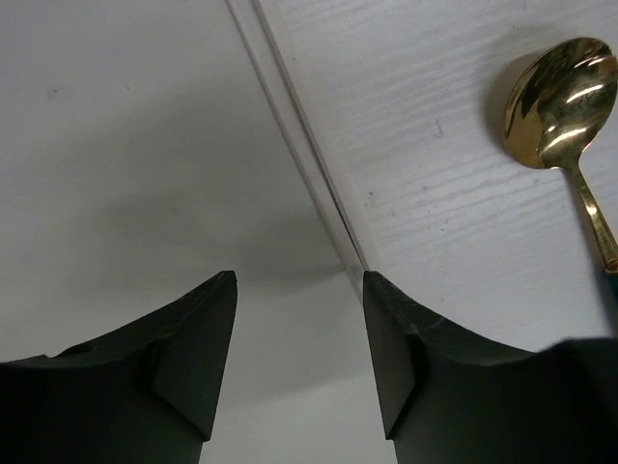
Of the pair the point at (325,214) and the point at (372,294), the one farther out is the point at (325,214).
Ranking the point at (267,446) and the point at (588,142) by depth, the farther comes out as the point at (267,446).
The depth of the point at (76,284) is 161 millimeters.
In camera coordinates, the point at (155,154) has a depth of 139 millimeters.
